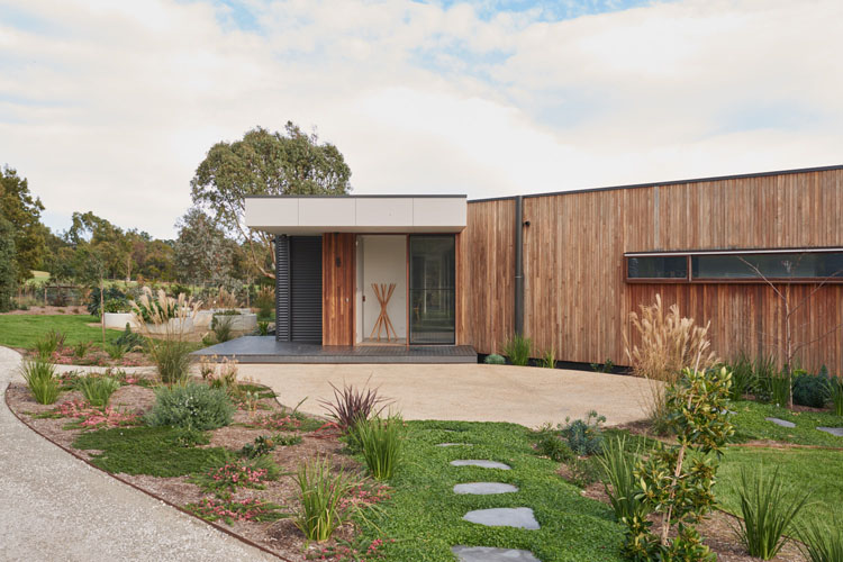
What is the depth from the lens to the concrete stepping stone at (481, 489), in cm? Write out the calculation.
Edges: (453, 488), (518, 488)
Actual span parallel to the image plane ≈ 39.6 cm
Apparent span = 518 − 453 = 65 px
Focal length ≈ 510 px
Depth = focal length × actual span ÷ apparent span = 510 × 39.6 ÷ 65 = 310.7 cm
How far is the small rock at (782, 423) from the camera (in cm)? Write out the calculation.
Edges: (765, 418), (795, 426)
Actual span parallel to the image plane ≈ 31.1 cm
Apparent span = √((795 − 765)² + (426 − 418)²) = 31 px
Depth = focal length × actual span ÷ apparent span = 510 × 31.1 ÷ 31 = 511.6 cm
